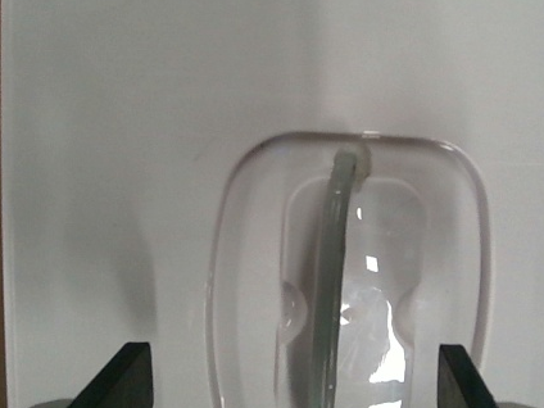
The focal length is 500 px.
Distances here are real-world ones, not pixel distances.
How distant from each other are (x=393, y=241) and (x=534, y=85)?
71 millimetres

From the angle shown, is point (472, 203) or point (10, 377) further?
point (10, 377)

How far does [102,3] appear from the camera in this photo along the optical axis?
0.159 metres

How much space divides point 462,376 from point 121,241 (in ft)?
0.379

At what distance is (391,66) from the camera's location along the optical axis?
6.20 inches

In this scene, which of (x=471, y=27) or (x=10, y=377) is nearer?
(x=471, y=27)

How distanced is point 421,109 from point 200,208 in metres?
0.081

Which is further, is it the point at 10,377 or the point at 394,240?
the point at 10,377

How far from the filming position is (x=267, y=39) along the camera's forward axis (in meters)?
0.158

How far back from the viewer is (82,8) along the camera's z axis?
0.160 metres

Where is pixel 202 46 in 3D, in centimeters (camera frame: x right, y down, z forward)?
(-2.2, -5.0, 16.0)

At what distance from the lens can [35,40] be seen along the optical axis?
0.163 meters

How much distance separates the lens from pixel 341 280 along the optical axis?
169 mm

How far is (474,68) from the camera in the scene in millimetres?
156

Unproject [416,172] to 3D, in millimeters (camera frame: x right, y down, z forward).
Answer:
(49, -11, 163)

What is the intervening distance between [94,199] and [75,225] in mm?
11

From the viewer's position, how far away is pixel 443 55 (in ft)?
0.511

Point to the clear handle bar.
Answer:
[332, 307]
